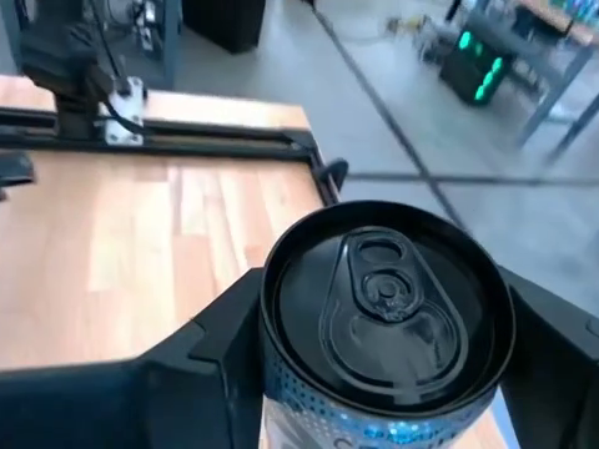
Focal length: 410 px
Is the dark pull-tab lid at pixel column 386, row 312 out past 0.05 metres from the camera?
Yes.
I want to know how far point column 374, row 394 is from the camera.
Approximately 0.07 metres.
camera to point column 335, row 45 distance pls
Approximately 3.42 metres.
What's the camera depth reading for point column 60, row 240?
Approximately 0.52 metres.
